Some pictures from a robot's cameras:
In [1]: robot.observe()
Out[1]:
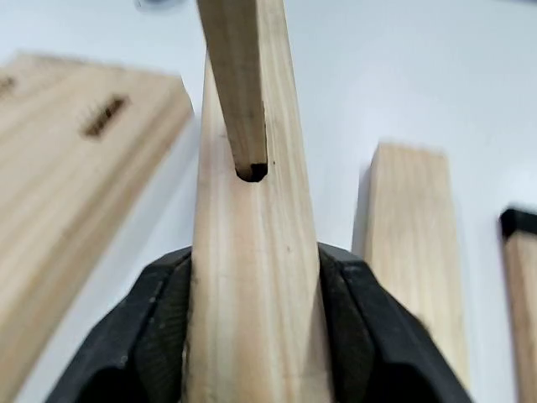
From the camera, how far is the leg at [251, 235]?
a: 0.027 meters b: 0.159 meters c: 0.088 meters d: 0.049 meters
c: 0.088 meters

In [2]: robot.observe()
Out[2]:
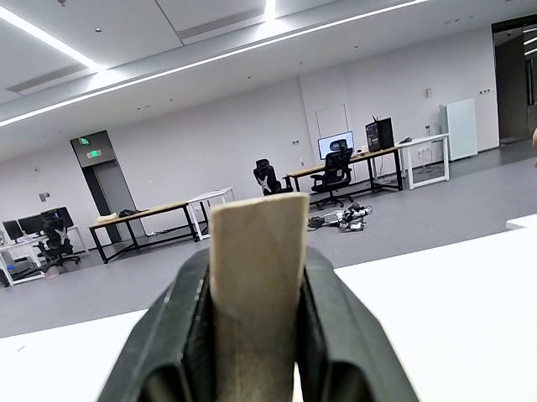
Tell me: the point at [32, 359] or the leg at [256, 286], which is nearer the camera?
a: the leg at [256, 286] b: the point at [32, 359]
a: the leg at [256, 286]

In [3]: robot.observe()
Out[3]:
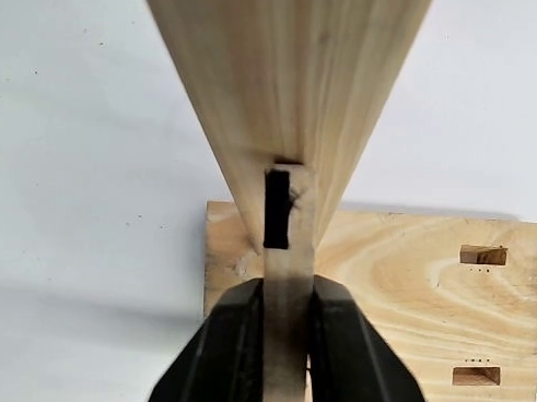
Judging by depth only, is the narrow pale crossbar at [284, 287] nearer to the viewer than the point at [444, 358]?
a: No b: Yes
b: Yes

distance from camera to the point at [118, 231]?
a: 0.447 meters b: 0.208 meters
b: 0.208 meters

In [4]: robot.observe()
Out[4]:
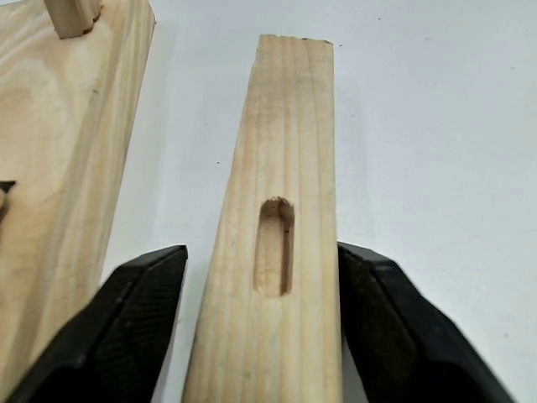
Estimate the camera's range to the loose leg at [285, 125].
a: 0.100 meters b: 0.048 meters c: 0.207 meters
a: 0.100 meters

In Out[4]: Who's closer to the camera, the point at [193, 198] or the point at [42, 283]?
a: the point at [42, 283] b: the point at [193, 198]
a: the point at [42, 283]

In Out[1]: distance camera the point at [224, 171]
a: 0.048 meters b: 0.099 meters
b: 0.099 meters

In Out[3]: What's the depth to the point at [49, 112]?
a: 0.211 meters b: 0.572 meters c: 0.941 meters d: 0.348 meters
a: 0.211 meters

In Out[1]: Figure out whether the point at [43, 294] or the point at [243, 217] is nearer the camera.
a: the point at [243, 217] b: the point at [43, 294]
a: the point at [243, 217]

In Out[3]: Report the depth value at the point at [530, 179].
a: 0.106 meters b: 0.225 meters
b: 0.225 meters

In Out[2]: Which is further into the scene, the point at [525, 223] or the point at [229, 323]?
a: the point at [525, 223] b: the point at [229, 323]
a: the point at [525, 223]

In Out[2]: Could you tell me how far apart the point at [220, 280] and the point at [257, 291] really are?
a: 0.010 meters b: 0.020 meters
a: 0.010 meters

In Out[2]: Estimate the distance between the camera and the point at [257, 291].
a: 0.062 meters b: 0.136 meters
a: 0.062 meters

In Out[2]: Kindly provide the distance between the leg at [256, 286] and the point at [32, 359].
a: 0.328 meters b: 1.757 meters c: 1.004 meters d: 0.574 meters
d: 0.574 meters

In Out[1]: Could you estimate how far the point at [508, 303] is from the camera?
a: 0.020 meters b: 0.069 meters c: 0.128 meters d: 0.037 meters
c: 0.128 meters

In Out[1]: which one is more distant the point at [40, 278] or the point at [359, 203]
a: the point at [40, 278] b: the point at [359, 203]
b: the point at [359, 203]

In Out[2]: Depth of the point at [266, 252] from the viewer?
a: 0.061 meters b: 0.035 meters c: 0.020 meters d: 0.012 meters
a: 0.061 meters

